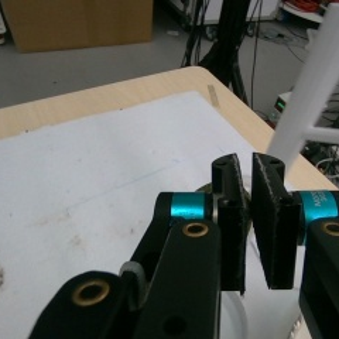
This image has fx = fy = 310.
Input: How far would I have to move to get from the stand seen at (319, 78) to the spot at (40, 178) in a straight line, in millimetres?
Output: 323mm
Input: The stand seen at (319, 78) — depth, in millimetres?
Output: 146mm
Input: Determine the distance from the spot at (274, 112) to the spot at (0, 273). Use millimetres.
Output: 1393mm
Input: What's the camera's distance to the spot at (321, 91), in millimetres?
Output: 150mm
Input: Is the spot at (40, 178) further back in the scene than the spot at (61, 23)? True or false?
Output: False
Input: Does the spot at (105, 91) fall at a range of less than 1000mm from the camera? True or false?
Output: True
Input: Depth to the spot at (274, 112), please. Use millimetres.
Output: 1461mm
